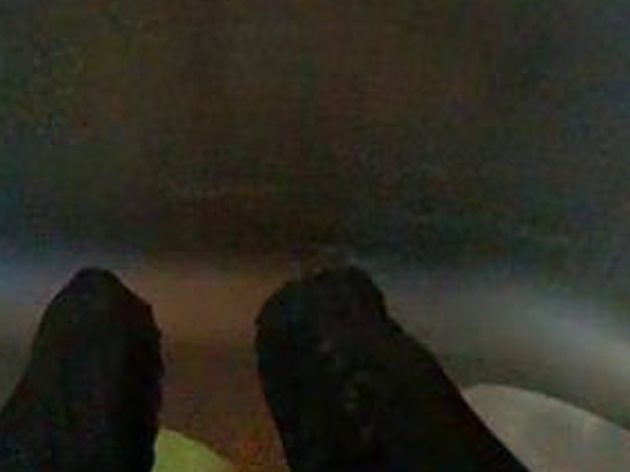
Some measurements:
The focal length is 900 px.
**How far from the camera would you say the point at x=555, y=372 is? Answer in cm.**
The point at x=555, y=372 sits about 38.9 centimetres away.

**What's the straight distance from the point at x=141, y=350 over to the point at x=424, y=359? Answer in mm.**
Around 27 millimetres.

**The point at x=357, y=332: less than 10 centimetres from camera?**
yes

